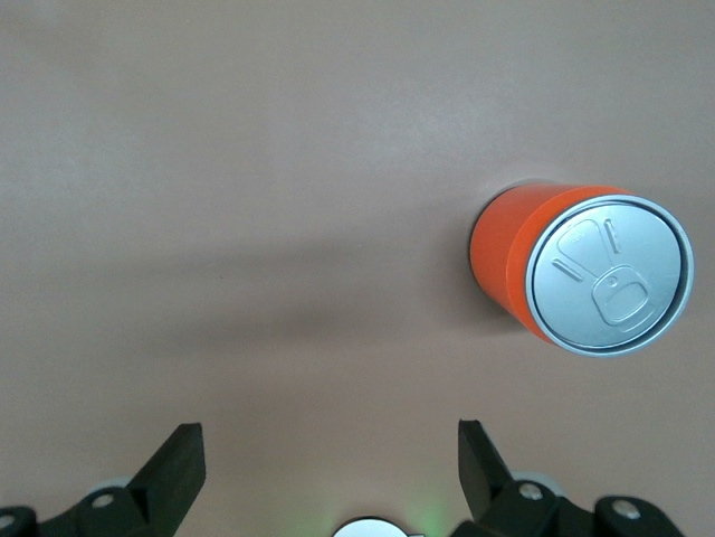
Up or down from the gripper's aim in the wrist cam: how far to the grey pull-tab lid @ 611,267 (cm)? Answer: up: 3.2
Along the gripper's pointing direction, would the grey pull-tab lid @ 611,267 lie beyond a 40 centimeters advance? Answer yes or no. Answer: No
Work out how far left or right the grey pull-tab lid @ 611,267 is from the claw. (in cm) Answer: right: 26.1
